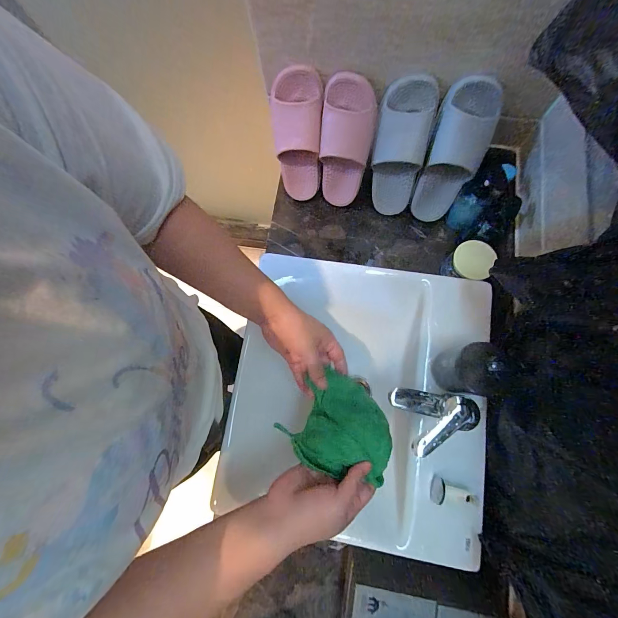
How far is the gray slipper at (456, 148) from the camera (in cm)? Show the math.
Opposite edges: (481, 75), (435, 221)
True span across the line of sight ≈ 31.4 cm
Span in the image = sqrt((481 - 435)^2 + (221 - 75)^2) = 153 px
Focal length ≈ 310 px
Distance from the camera = focal length * true span / span in the image = 310 * 31.4 / 153 = 63.6 cm
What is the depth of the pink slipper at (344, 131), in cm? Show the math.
Opposite edges: (354, 72), (339, 206)
True span across the line of sight ≈ 28.8 cm
Span in the image = sqrt((354 - 339)^2 + (206 - 72)^2) = 135 px
Distance from the camera = focal length * true span / span in the image = 310 * 28.8 / 135 = 66.1 cm
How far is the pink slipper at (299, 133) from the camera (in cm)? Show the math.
Opposite edges: (296, 65), (296, 200)
True span across the line of sight ≈ 28.6 cm
Span in the image = 200 - 65 = 135 px
Distance from the camera = focal length * true span / span in the image = 310 * 28.6 / 135 = 65.7 cm
